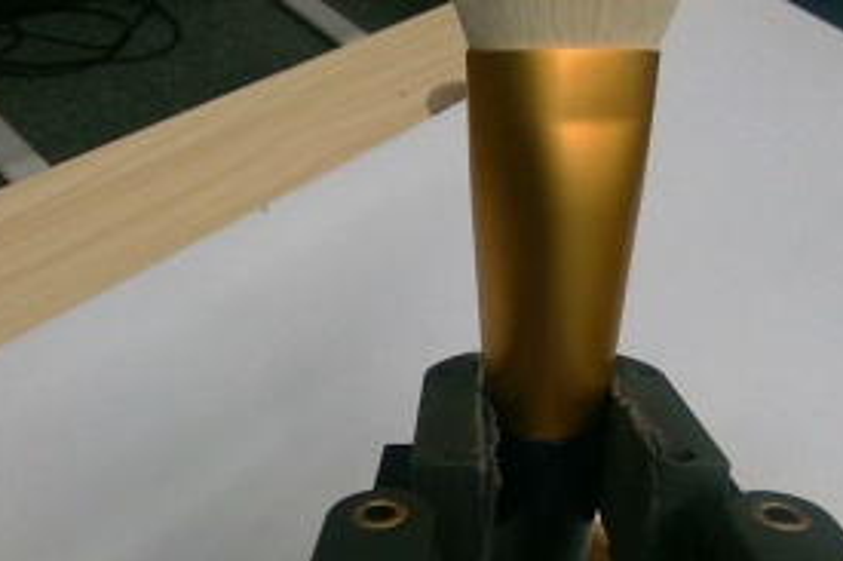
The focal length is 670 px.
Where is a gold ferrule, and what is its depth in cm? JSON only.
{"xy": [559, 99], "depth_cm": 7.4}
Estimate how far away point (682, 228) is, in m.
0.308
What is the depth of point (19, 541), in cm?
18.9
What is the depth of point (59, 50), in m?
1.279
